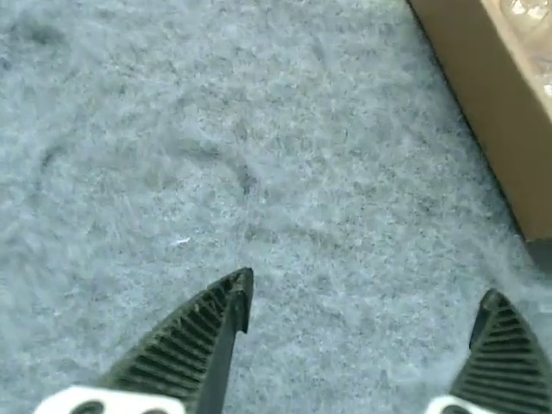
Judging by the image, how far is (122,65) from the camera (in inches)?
7.17

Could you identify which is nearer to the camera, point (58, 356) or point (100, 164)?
point (58, 356)

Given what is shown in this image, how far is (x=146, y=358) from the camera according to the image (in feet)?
0.281

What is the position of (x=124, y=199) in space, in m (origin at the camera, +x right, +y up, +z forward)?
(-0.067, 0.003, 0.162)

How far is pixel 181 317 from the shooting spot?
0.099m

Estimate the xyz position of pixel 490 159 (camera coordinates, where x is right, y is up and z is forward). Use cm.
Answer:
(9.2, 2.1, 17.5)

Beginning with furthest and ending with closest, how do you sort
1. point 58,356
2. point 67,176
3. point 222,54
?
point 222,54
point 67,176
point 58,356

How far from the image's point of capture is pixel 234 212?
163 millimetres

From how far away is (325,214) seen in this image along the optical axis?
165 mm

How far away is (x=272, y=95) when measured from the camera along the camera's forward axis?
183mm

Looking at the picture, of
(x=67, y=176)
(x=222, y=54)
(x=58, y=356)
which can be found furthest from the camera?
(x=222, y=54)

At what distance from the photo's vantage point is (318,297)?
154mm

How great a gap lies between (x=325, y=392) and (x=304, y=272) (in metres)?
0.044

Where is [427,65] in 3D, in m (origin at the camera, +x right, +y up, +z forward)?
(0.071, 0.071, 0.195)

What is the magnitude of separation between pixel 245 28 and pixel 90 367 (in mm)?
165

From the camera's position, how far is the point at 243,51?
0.622 ft

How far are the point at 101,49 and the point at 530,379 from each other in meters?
0.205

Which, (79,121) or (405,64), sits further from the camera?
(405,64)

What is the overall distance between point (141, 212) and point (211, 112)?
55 mm

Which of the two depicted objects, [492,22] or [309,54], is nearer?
[492,22]

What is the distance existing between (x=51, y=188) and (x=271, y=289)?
0.327 feet

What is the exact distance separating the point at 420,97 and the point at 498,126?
0.039 metres

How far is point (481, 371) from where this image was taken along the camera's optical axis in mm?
83
